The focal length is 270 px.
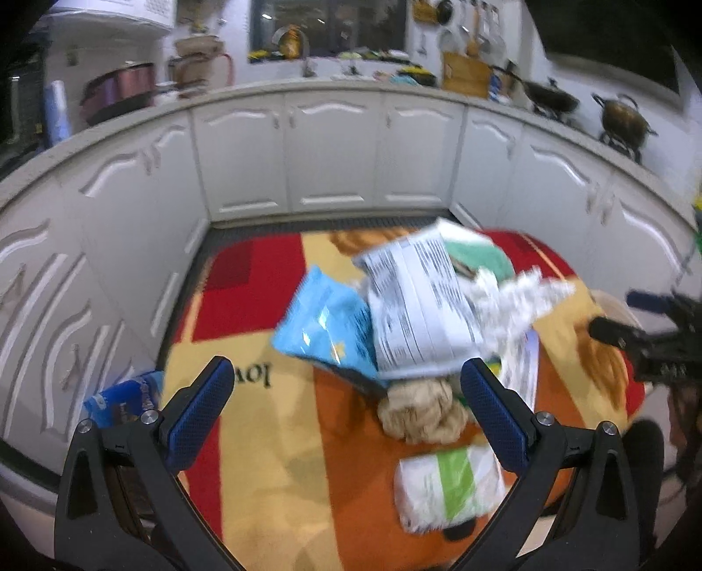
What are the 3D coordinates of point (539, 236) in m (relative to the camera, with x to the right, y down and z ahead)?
(0.740, -0.193, 0.833)

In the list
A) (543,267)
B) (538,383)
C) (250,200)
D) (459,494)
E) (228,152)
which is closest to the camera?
(459,494)

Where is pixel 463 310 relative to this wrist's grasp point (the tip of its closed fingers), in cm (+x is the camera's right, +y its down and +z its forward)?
(8.3, -1.8, 4.8)

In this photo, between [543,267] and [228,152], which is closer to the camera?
[543,267]

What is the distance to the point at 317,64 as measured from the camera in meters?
1.261

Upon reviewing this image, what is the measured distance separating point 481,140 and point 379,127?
51.3cm

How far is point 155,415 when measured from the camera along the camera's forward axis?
2.46 inches

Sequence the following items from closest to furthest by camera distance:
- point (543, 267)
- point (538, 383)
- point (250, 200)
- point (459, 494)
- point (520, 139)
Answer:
point (459, 494), point (538, 383), point (543, 267), point (520, 139), point (250, 200)

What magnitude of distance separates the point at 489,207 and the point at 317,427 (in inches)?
50.03

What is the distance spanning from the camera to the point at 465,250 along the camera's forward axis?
0.282 m

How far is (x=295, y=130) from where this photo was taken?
1.115 meters

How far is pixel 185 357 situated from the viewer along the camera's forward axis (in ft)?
0.752

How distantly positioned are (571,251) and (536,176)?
1.051 ft

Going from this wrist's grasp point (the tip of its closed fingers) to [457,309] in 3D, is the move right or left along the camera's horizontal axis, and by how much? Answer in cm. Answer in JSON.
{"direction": "right", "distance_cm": 7.7}

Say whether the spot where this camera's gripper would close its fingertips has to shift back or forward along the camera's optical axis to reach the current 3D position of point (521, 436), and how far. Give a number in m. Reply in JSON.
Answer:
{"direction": "back", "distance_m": 0.072}

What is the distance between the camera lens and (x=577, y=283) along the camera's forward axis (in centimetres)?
32.6

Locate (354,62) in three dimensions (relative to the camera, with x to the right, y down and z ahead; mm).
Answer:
(46, -1418, 1276)

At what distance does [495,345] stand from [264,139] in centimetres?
130.2

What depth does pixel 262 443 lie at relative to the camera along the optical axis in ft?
0.582

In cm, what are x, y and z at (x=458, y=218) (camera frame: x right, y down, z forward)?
(63.8, -39.4, 142.7)

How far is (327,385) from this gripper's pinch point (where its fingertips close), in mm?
102

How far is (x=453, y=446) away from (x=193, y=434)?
0.188m

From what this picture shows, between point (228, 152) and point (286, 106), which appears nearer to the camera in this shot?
point (286, 106)

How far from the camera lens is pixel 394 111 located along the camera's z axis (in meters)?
1.110

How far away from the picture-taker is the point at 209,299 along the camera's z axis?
0.946 ft

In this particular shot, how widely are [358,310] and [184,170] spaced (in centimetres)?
119.4

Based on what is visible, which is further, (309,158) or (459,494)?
(309,158)
